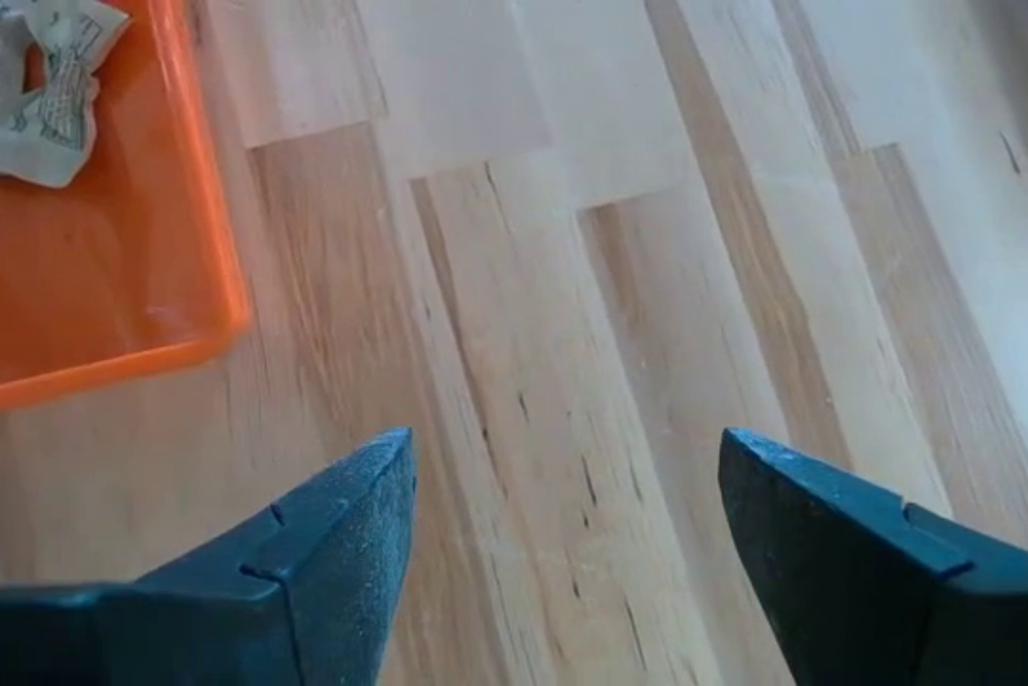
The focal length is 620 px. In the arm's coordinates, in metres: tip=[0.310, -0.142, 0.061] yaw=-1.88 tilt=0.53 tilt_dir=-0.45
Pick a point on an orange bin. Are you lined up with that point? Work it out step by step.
Orange bin: pixel (71, 286)
Going straight down, the gripper lands at: (533, 452)
Error right in the image ~ -0.131 m
Error up in the image ~ 0.044 m
Image right, in the arm's axes = (cos(yaw), sin(yaw)) = (cos(-1.88), sin(-1.88)) = (-0.304, -0.953)
Image up, in the arm's axes = (-sin(yaw), cos(yaw)) = (0.953, -0.304)
Move = error right * image right + error up * image up = -0.131 * (-0.304, -0.953) + 0.044 * (0.953, -0.304) = (0.082, 0.111) m
New position = tip + move = (0.310, -0.142) + (0.082, 0.111) = (0.392, -0.031) m
Distance to move = sqrt(0.082**2 + 0.111**2) = 0.138 m
Lined up (within 0.02 m)? 0.138 >= 0.02, so no
